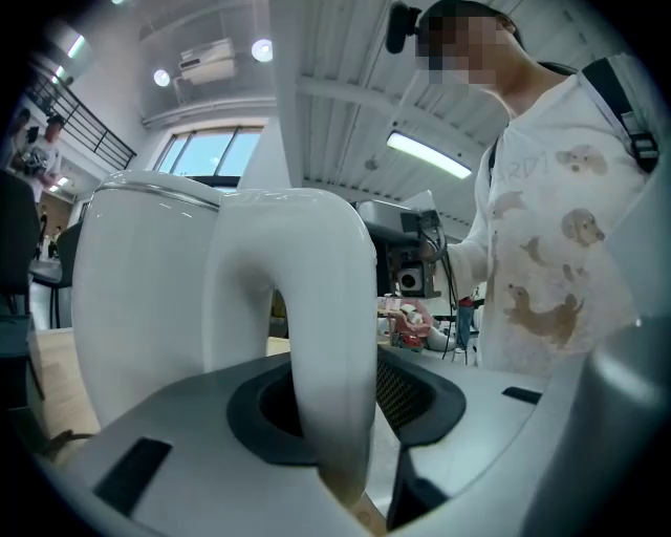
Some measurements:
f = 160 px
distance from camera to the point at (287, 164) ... 85.3 in
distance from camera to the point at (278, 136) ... 113.0 in
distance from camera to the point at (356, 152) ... 82.7 in
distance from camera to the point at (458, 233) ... 139.9 in
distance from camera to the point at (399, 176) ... 97.8 in
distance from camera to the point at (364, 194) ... 123.9 in
